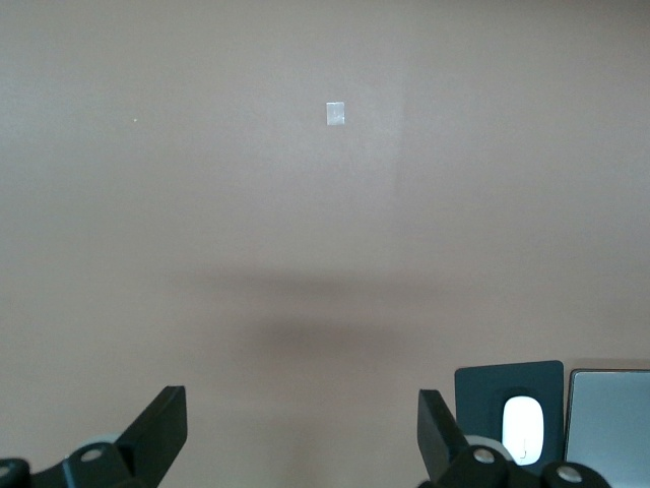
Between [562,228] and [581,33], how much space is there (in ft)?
0.84

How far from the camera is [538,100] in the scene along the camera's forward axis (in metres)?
0.53

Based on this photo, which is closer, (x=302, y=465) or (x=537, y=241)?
(x=537, y=241)

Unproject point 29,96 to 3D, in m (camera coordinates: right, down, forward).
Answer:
(-0.416, -0.212, 0.545)

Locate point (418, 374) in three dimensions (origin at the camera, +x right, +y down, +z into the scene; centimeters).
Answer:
(13.7, 19.0, 59.1)

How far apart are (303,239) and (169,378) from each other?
0.986ft

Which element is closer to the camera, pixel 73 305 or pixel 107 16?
pixel 107 16

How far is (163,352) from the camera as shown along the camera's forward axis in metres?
0.60

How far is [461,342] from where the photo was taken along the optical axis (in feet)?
1.91

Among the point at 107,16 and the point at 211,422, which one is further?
the point at 211,422

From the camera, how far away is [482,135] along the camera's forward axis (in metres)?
0.54

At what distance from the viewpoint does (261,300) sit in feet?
1.90

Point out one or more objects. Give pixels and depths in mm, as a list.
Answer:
- mouse (523, 430): 585 mm

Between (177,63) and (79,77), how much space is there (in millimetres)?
139

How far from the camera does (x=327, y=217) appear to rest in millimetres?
559

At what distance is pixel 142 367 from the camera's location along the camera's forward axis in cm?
60.1

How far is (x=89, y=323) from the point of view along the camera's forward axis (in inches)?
23.34

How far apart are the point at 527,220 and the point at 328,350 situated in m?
0.34
